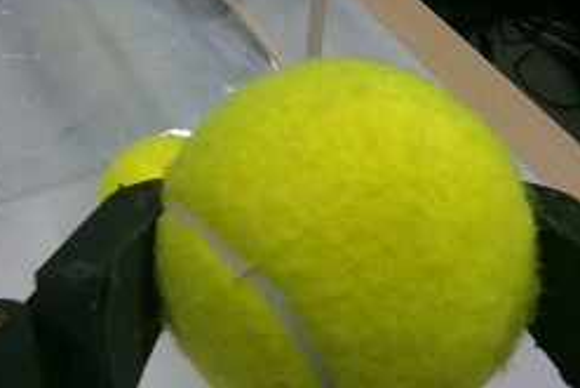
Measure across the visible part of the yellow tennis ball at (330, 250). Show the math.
Physical size ≈ 5.8 cm
Endpoints: (158, 250), (534, 250)
Size in pixels = 534 - 158 = 376 px
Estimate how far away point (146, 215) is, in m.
0.08
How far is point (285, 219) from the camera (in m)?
0.07
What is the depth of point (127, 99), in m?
0.33
